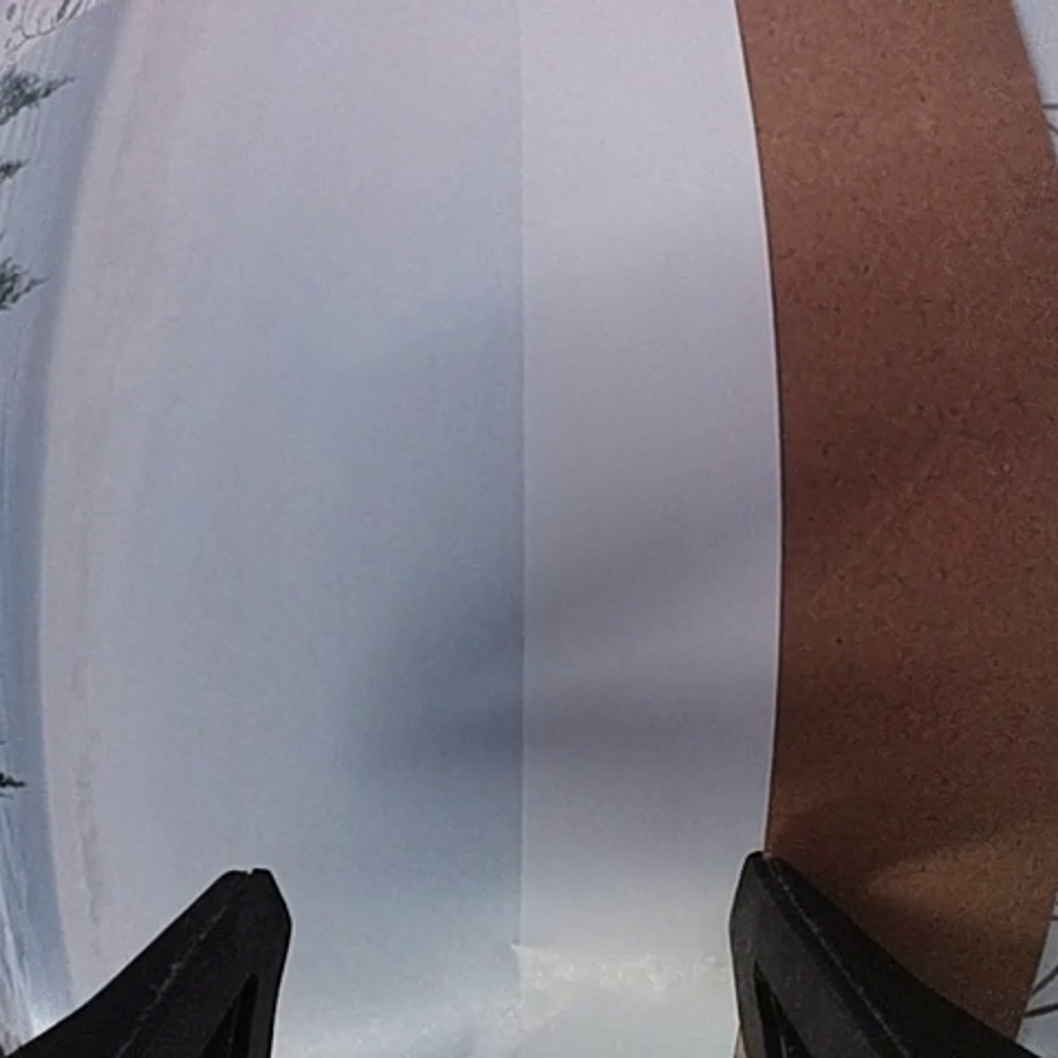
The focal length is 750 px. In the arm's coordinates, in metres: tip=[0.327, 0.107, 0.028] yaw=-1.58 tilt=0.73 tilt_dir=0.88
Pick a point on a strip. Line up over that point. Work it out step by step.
Strip: at (933, 347)
Spot straight below the gripper: (581, 851)
Gap right in the picture ≈ 0.052 m
Gap up in the picture ≈ 0.073 m
Picture right, in the arm's axes = (cos(yaw), sin(yaw)) = (cos(-1.58), sin(-1.58)) = (-0.009, -1.000)
Picture up, in the arm's axes = (-sin(yaw), cos(yaw)) = (1.000, -0.009)
Move = gap right × picture right + gap up × picture up = 0.052 × (-0.009, -1.000) + 0.073 × (1.000, -0.009) = (0.073, -0.053) m
New position = tip + move = (0.327, 0.107) + (0.073, -0.053) = (0.400, 0.054) m
Distance to move = √(0.073² + (-0.053)²) = 0.090 m
Already lined up (within 0.02 m)? 0.090 ≥ 0.02, so no
